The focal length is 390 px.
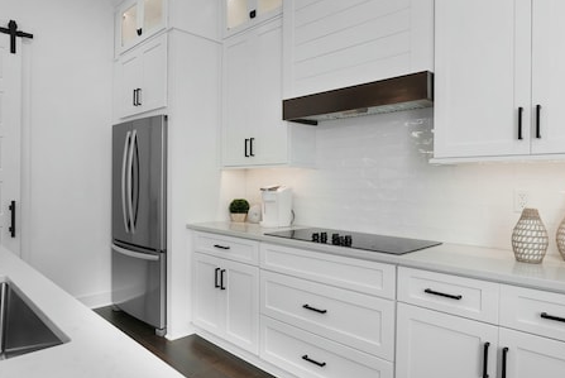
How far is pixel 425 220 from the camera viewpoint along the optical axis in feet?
7.93

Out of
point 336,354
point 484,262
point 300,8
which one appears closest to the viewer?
point 484,262

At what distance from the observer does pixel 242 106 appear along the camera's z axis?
3064 mm

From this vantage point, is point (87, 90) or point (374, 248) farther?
point (87, 90)

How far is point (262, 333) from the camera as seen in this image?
2.55 metres

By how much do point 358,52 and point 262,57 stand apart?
0.86 m

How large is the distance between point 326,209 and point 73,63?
103 inches

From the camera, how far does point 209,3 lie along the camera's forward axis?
318 cm

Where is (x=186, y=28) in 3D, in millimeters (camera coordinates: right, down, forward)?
(-758, -1259, 3021)

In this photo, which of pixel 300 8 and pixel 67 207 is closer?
pixel 300 8

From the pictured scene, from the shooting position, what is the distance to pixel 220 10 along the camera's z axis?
3.25 meters

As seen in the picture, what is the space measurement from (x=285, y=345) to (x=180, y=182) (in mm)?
1420

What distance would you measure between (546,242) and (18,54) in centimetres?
380

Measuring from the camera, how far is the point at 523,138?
5.80 feet

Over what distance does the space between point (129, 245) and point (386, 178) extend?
221 cm

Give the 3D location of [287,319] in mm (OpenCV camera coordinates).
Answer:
(24, 787, 2393)

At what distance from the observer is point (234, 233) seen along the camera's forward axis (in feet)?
8.75

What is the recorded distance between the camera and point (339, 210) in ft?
9.29

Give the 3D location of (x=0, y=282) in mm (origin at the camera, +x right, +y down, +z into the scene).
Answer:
(-834, 276, 1107)

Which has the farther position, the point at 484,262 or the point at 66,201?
the point at 66,201

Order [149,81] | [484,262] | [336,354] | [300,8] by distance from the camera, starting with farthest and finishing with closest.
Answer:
1. [149,81]
2. [300,8]
3. [336,354]
4. [484,262]

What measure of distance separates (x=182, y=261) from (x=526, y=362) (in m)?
2.27

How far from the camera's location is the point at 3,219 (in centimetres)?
301
